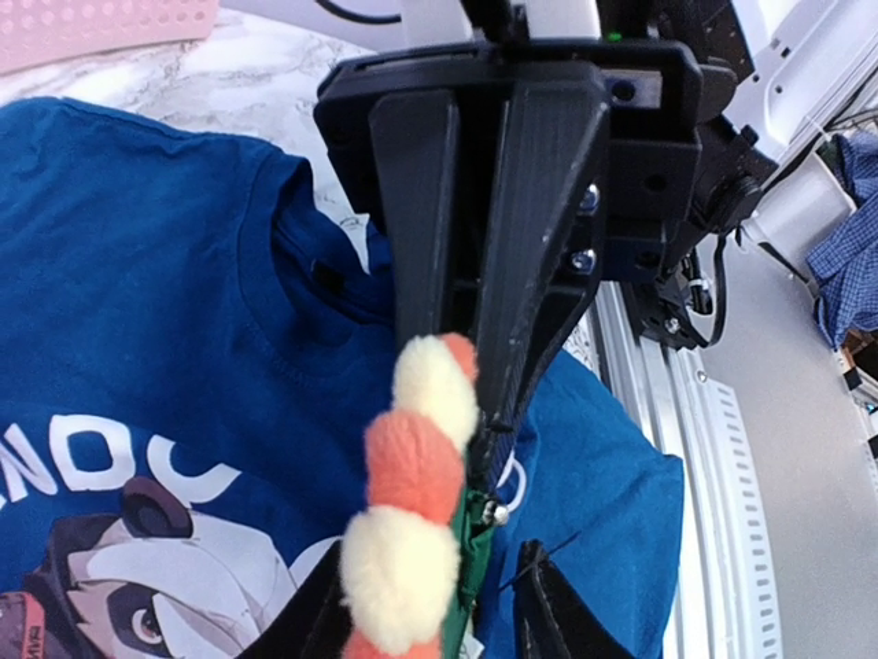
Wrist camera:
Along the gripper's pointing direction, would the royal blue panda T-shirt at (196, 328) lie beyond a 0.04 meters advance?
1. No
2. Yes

2

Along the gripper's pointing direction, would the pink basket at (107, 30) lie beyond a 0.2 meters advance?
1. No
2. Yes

2

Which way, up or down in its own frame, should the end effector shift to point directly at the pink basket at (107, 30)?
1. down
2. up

2

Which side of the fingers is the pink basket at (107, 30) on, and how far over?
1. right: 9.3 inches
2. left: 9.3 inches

2

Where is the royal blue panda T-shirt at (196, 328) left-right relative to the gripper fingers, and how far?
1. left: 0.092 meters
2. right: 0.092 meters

1

